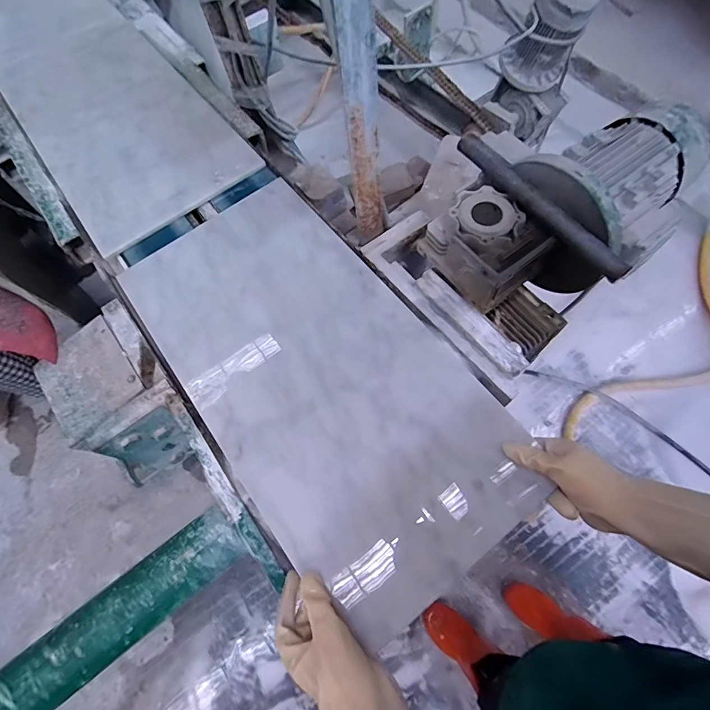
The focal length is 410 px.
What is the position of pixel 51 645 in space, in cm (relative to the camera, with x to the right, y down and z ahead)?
(-39.3, 37.7, 52.5)

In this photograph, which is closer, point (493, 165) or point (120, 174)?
point (493, 165)

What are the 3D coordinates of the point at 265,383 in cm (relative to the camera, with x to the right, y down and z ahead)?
(-11.7, 3.7, 53.0)

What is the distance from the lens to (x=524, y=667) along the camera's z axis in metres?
0.612

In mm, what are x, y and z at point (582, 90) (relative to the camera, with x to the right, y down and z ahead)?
(1080, -1255, 1925)

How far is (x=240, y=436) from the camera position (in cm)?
50.4

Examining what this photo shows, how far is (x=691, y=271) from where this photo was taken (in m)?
1.425

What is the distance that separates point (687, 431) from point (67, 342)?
1.752 m

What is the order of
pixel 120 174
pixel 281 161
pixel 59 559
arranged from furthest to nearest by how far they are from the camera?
pixel 59 559 > pixel 281 161 > pixel 120 174

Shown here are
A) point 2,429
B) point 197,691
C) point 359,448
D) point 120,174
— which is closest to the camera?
point 359,448

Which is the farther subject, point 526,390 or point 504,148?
point 526,390

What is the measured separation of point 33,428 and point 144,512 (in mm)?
482

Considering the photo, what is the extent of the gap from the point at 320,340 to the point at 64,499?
115.2 cm

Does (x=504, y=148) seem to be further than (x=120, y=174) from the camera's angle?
Yes

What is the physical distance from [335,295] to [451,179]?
0.408m

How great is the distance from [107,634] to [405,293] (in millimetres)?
615

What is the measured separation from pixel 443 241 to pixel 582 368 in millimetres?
979

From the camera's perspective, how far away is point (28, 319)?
956 mm

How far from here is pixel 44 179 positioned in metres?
0.713

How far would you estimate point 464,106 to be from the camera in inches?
49.14

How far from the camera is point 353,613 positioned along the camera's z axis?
422mm

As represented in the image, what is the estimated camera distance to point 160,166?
687mm

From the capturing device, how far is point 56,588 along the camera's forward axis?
3.653 ft
